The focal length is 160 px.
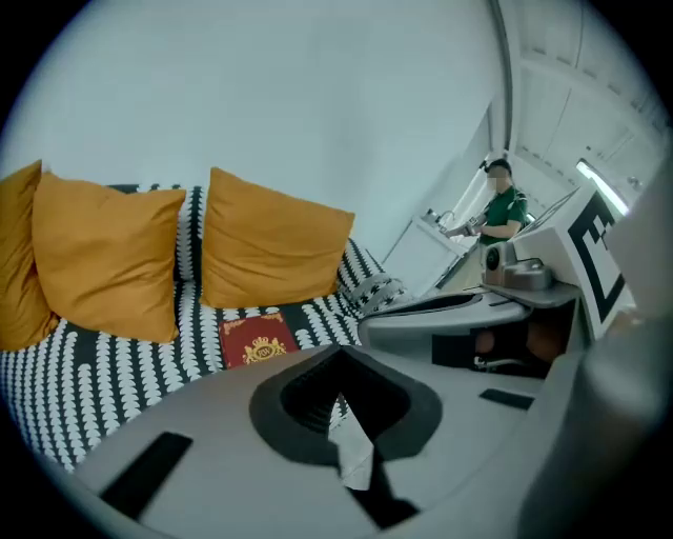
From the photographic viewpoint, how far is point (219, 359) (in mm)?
291

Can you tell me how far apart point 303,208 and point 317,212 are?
56mm

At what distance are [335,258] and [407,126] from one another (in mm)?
753

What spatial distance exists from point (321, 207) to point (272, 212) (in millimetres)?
184

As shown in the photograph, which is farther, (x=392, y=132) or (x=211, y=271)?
(x=392, y=132)

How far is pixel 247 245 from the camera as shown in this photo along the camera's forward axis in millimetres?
379

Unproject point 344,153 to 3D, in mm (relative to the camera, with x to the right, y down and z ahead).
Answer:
(22, -456, 553)

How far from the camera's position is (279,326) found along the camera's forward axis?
1.296ft

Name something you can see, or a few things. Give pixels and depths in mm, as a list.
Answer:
- red book (255, 340): 336 mm

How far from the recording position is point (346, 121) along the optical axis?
46.1cm

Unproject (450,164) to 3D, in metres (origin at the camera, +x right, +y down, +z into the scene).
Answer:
(0.952, -0.876, 1.045)

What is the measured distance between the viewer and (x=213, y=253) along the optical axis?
344 mm

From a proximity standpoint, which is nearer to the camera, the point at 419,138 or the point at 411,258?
the point at 419,138

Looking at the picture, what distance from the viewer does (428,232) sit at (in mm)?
1169

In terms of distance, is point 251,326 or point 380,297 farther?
point 380,297

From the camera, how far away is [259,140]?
0.371m

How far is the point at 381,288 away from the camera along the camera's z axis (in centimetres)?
59.3

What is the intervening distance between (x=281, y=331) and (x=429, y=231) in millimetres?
1257
